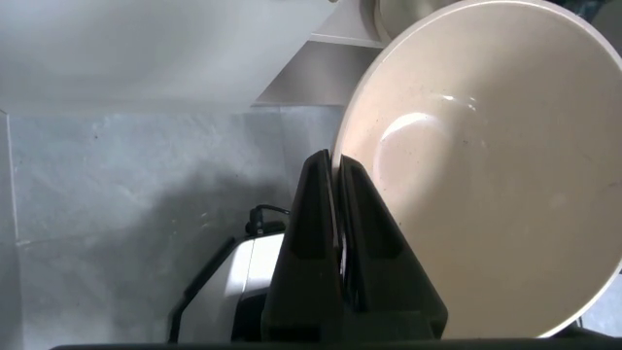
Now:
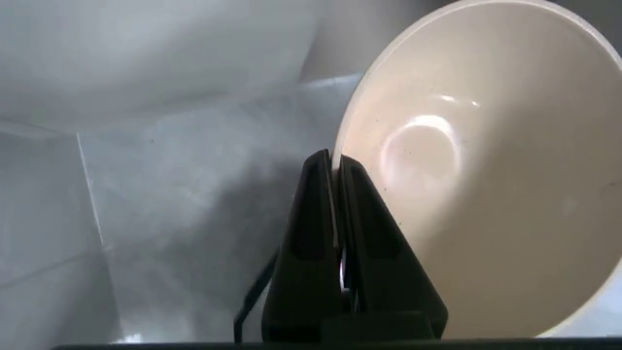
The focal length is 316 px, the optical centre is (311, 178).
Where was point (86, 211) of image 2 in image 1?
[6, 200]
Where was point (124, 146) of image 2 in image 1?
[63, 137]
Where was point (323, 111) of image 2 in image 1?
[267, 133]
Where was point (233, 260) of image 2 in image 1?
[165, 264]
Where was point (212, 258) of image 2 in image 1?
[143, 260]
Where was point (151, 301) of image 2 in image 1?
[66, 305]
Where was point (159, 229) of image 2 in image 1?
[89, 227]
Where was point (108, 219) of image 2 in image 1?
[29, 211]
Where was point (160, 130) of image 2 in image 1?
[107, 127]
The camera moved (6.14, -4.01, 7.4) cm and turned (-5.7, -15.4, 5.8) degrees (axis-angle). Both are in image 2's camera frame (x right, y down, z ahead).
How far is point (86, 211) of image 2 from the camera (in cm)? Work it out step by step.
In image 1: (6, 200)
Lens distortion: too large to triangulate
Depth by eye ≈ 60.2 cm
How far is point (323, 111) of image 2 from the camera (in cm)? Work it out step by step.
In image 1: (267, 133)
Lens distortion: small
Corrected for the turn = (267, 133) rotated by (5.7, 15.4, -5.8) degrees = (346, 101)
Disparity in x = 346 − 323 = 23 px
Pixels from centre = 346 − 311 = 35 px
Depth = (focal length × move right − pixels from centre × move ahead) / disparity = (316 × 6.14 − 35 × 7.4) / 23 = (1940.24 − 259) / 23 = 1681.24 / 23 = 73.1 cm
